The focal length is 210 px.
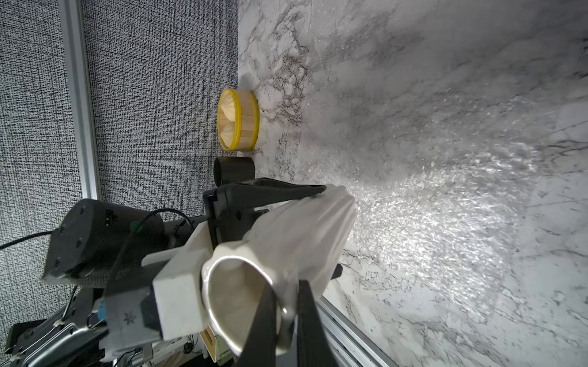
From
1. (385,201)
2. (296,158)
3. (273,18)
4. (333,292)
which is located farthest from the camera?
(273,18)

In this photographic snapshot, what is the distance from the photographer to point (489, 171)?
0.638 feet

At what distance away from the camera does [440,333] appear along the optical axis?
0.233m

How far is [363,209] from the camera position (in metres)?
0.310

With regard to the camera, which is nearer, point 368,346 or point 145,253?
point 145,253

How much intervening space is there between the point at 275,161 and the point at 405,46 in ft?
1.078

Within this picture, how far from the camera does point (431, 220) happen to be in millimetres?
237

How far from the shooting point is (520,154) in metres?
0.178

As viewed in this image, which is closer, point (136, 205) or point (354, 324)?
point (354, 324)

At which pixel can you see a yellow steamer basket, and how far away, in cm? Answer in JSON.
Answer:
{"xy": [238, 124], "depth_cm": 53.5}

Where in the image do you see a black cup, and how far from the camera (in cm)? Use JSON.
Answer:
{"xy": [233, 168], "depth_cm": 56.8}

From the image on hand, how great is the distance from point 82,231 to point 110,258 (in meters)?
0.028

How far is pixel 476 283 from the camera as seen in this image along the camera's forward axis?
0.677ft

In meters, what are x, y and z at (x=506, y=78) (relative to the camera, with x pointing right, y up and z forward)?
(0.196, 0.083, 0.183)

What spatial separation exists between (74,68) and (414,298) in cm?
81.4

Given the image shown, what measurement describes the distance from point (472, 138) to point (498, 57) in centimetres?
6.8

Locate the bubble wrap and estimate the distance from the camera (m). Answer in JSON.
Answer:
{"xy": [446, 207], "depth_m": 0.224}

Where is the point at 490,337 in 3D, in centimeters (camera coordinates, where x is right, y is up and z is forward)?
(19.8, -14.4, 19.9)

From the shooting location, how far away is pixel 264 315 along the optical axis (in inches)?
2.83

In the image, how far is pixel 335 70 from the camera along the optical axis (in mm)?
341
